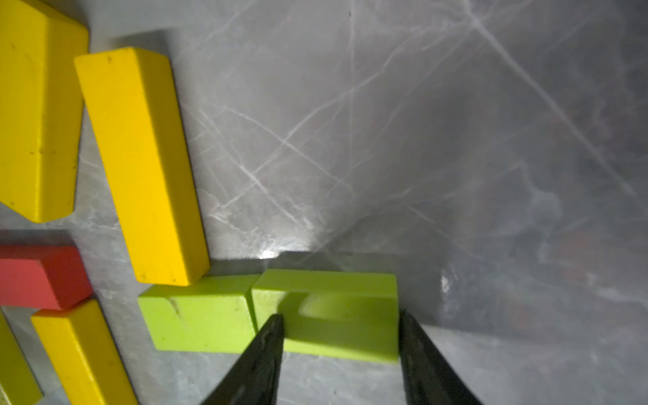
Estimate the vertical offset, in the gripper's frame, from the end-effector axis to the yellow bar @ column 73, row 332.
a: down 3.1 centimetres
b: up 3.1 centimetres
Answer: a
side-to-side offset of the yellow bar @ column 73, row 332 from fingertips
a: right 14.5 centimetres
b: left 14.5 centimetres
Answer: b
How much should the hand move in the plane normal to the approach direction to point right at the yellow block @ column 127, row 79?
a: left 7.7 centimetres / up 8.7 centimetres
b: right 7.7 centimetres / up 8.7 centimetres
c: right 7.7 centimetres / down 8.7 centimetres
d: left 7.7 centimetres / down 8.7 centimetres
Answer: a
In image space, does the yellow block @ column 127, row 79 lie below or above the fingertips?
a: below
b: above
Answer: b
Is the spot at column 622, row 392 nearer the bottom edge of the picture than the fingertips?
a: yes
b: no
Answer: a
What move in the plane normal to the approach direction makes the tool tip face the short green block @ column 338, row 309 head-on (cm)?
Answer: Right 0.2 centimetres / up 1.1 centimetres.
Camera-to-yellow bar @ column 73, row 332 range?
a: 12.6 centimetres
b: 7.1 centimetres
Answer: a
